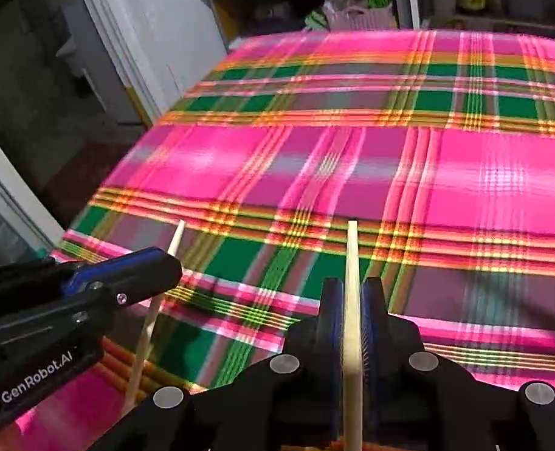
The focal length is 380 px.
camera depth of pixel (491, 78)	32.1 centimetres
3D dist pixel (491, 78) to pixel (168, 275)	35.5 centimetres
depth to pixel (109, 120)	218.4 centimetres
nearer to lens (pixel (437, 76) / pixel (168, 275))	pixel (168, 275)
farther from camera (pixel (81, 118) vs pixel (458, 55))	pixel (81, 118)
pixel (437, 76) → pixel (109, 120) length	228.9 centimetres
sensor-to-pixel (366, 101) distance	35.1 centimetres
